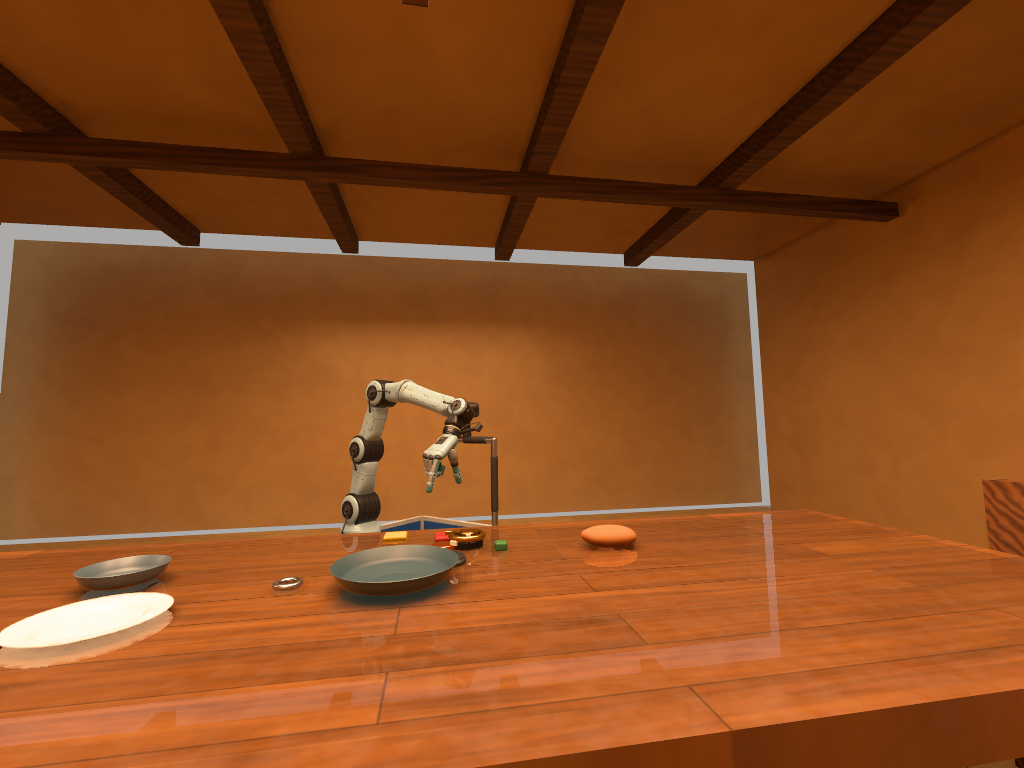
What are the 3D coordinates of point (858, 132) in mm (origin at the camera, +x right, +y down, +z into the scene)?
(2698, -1958, 3508)

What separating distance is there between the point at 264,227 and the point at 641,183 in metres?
4.008

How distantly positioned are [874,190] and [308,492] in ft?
22.855

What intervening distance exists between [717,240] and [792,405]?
7.364 ft

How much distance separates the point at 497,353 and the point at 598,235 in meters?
1.988

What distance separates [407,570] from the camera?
1197mm

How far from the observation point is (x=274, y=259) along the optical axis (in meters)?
5.771

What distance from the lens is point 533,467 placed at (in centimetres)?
607.8

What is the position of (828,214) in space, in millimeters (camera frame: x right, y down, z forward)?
(2944, -1577, 4190)

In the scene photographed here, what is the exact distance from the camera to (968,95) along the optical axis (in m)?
3.126

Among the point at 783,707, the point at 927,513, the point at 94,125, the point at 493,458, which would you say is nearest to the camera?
the point at 783,707

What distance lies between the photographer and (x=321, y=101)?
3.082 m

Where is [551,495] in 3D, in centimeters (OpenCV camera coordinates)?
(53.3, 150.6, 608.3)

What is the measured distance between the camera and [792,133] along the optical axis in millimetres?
3224

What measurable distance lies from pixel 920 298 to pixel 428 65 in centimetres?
460.9

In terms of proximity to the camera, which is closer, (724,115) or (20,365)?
(724,115)

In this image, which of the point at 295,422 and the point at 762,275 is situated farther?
the point at 762,275

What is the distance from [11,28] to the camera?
248.9 cm

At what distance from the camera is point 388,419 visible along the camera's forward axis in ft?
19.094

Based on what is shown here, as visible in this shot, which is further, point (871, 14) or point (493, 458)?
point (871, 14)

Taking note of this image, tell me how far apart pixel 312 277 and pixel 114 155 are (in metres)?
2.690

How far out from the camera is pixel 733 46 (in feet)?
8.814

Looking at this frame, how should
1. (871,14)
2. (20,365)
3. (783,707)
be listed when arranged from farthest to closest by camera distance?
1. (20,365)
2. (871,14)
3. (783,707)
